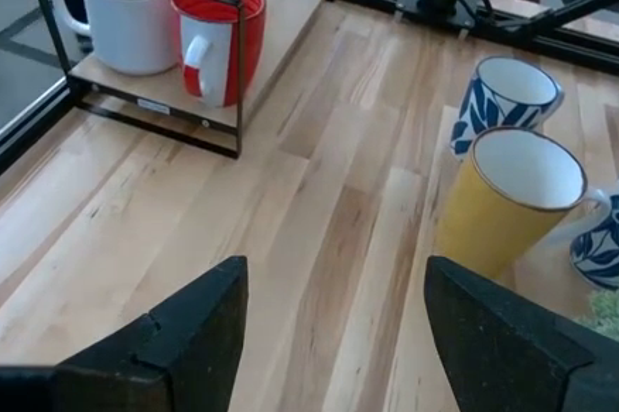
Pulling the blue-grey mug @ column 513, row 96 toward the side edge of the photo it's farthest from: left or right? Return JSON.
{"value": "left"}
If the gripper moves right in the camera's view, relative to the blue-grey mug @ column 513, row 96 is it heading away from it or toward it? Return JSON.
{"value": "toward it"}
Between the yellow mug @ column 482, row 223 and the image centre, which has the smaller pixel x-coordinate, the centre or the object? Return JSON.
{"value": "the centre"}
